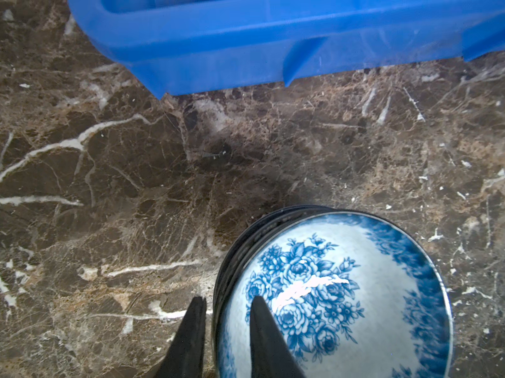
required lateral move for the blue floral bowl at column 336, row 294 = right
lateral and vertical TCP move to the plastic bin at column 222, row 42 = 1 mm to the left, 99 mm up
forward TCP travel left to the blue floral bowl at column 336, row 294 = 35 mm
tool tip to the plastic bin at column 222, row 42 along axis = 40 mm
